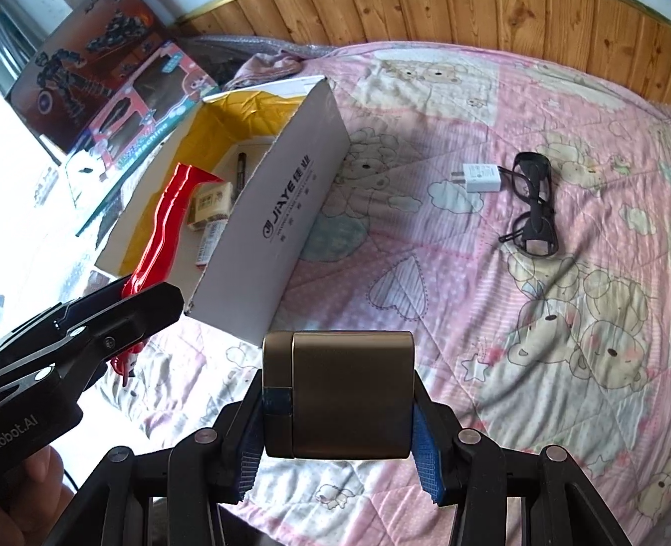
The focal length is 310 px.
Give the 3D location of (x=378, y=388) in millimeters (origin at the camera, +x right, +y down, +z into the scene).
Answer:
(14, 38, 95)

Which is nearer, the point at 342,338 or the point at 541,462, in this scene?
the point at 541,462

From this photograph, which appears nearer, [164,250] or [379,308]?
[164,250]

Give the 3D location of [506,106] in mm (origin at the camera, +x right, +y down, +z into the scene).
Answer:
(264, -264, 374)

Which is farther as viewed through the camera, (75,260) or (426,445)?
(75,260)

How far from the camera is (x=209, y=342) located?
1.148 ft

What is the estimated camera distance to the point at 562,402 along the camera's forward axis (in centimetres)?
20.8

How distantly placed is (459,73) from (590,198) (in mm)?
323

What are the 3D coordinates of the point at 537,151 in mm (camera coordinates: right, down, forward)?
(271, -171, 328)

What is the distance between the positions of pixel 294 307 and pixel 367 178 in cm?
18.8

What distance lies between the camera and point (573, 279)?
251mm

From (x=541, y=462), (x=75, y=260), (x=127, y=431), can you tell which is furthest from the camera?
(x=75, y=260)

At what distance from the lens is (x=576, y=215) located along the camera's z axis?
10.87 inches

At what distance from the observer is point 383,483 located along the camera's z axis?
0.754 ft

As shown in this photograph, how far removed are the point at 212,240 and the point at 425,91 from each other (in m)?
0.410

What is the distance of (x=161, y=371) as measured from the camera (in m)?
0.352

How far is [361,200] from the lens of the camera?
14.58 inches

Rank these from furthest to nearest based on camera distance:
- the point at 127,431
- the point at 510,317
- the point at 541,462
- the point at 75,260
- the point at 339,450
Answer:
the point at 75,260 > the point at 127,431 > the point at 510,317 > the point at 339,450 > the point at 541,462

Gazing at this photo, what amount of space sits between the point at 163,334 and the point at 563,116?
68.9 centimetres

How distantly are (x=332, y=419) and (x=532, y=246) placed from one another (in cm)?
28.7

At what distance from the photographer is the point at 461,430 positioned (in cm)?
7.5

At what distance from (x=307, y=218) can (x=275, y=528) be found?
34.7cm

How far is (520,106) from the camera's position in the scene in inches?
14.50
